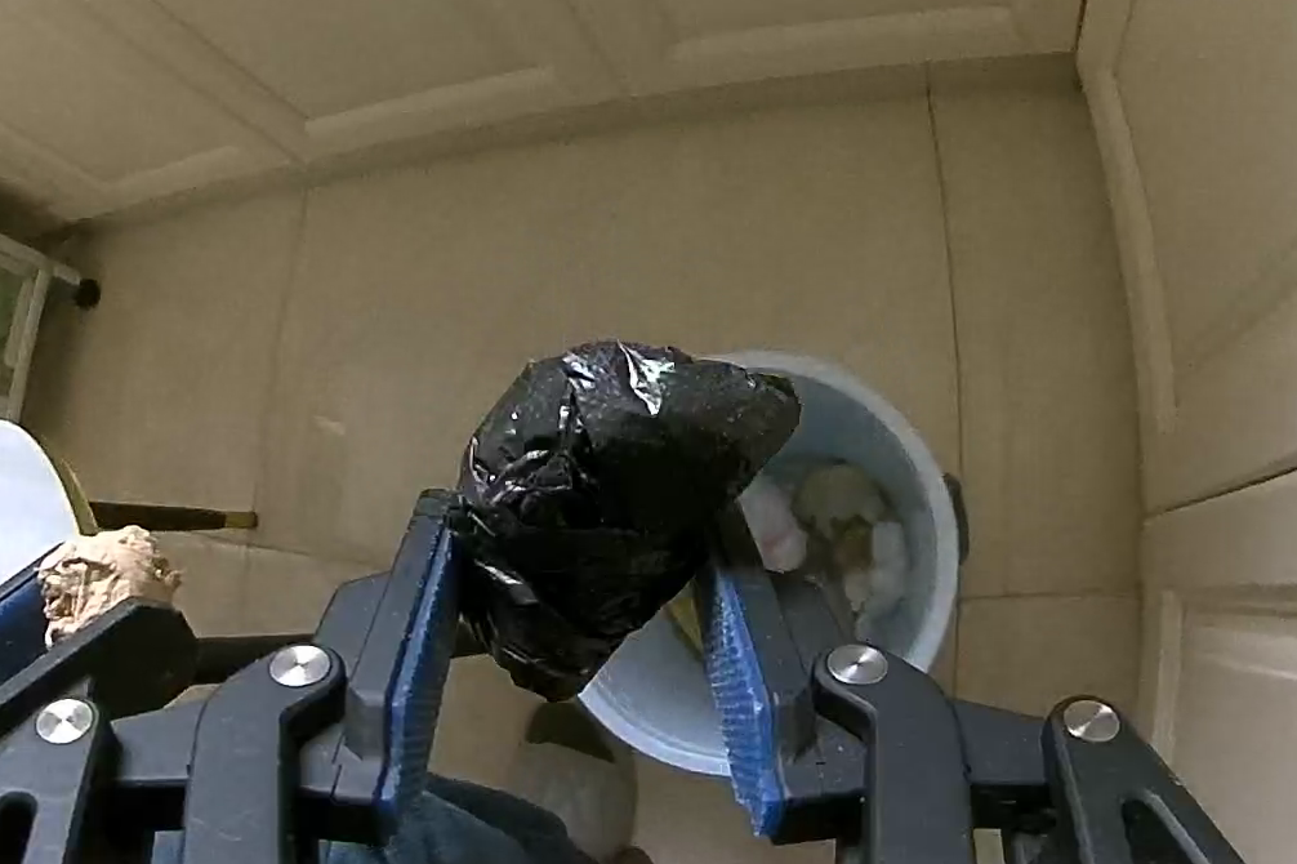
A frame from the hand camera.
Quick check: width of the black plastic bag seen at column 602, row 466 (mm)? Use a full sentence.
The breadth of the black plastic bag seen at column 602, row 466 is about 35 mm.
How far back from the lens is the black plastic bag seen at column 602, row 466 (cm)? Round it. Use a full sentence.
Relative to the camera, the black plastic bag seen at column 602, row 466 sits at a depth of 10 cm.
